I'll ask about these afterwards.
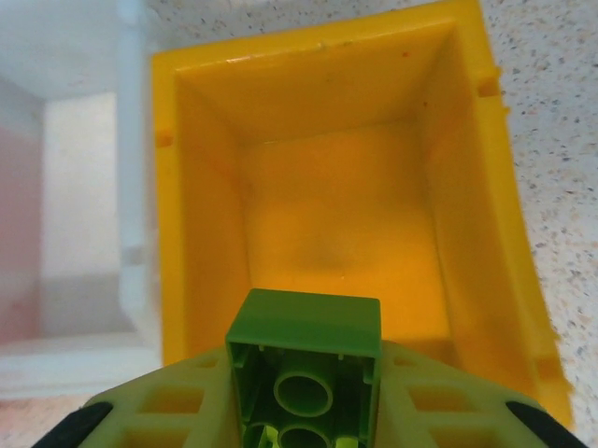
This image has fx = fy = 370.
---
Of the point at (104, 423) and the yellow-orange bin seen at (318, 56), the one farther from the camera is the yellow-orange bin seen at (318, 56).
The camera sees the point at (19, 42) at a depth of 6.9 inches.
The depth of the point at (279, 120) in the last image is 7.0 inches.
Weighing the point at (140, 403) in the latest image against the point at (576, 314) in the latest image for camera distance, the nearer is the point at (140, 403) in the latest image.
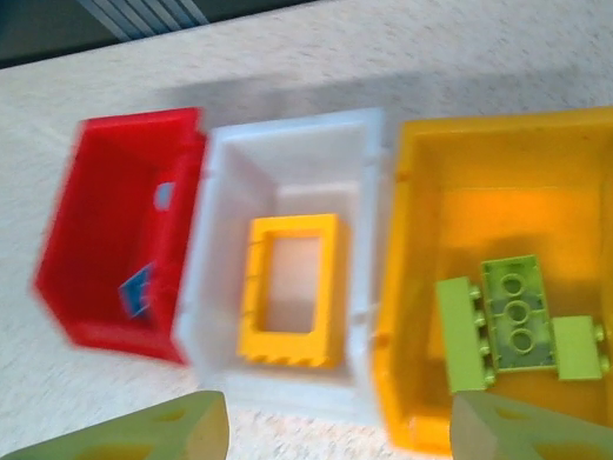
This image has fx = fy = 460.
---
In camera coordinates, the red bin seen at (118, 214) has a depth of 15.9 inches.
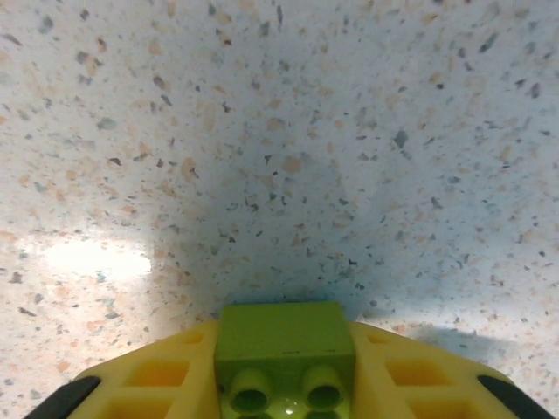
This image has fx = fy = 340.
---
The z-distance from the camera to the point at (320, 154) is 3.2 inches.
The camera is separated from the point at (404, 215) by 3.6 inches.
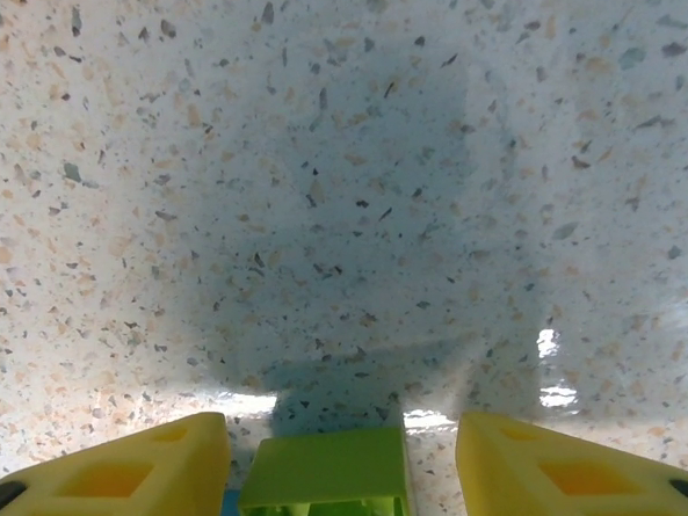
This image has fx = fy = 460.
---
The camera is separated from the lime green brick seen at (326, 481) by 3.4 inches.
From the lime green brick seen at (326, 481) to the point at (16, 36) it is 4.1 inches.
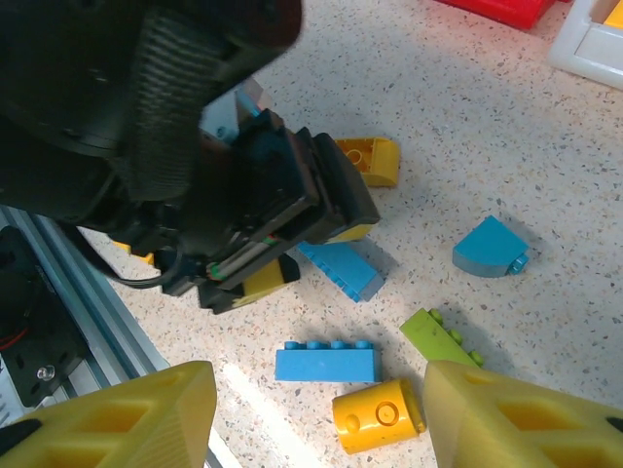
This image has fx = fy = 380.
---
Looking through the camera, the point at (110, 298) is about 13.7 inches away.
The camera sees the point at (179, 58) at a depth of 2.6 inches.
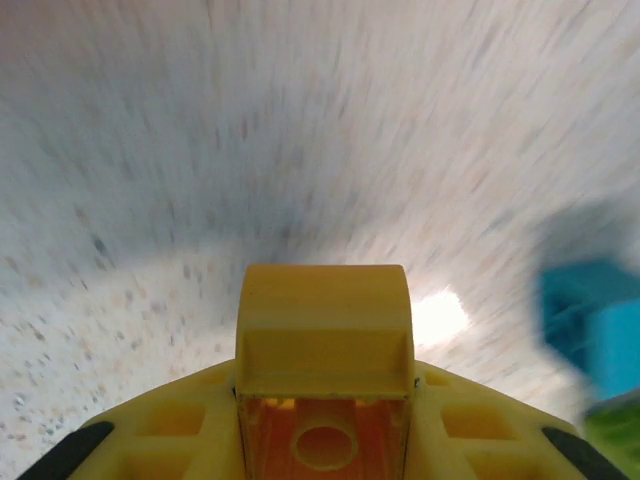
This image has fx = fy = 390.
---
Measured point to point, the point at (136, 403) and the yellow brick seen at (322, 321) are 1.4 inches apart.
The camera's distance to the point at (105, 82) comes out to 4.5 inches.
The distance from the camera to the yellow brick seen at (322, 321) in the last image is 2.7 inches.
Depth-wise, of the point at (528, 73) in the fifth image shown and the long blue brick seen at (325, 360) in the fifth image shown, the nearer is the long blue brick seen at (325, 360) in the fifth image shown.
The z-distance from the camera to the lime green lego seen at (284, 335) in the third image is 3.1 inches.
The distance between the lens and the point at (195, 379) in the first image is 2.8 inches.
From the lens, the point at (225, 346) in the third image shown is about 3.0 inches away.
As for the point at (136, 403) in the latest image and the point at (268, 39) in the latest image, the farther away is the point at (268, 39) in the latest image.
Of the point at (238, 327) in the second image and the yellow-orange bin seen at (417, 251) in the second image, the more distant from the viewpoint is the point at (238, 327) in the second image.
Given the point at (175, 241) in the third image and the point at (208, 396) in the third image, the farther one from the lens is the point at (175, 241) in the third image.
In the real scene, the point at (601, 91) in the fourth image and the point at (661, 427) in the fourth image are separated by 2.8 inches, point to point.
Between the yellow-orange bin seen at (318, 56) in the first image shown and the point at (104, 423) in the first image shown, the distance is 4.9 inches.
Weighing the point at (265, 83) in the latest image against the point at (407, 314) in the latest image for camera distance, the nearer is the point at (407, 314) in the latest image.
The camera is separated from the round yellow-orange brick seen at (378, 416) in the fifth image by 8.5 inches.
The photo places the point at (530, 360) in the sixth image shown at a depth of 5.9 inches.
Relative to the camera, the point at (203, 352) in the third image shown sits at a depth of 2.9 inches.
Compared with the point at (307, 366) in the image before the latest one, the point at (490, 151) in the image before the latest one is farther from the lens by 1.6 inches.
